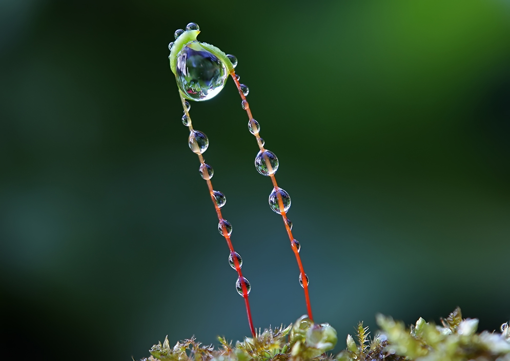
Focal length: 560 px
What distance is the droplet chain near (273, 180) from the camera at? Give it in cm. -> about 3.5 cm
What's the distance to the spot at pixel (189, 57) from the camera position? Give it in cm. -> about 3.2 cm
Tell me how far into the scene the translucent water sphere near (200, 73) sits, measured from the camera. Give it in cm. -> about 3.2 cm
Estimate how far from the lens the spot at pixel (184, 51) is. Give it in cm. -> about 3.2 cm
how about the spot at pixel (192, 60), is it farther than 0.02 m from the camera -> yes
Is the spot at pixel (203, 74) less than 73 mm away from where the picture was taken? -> yes
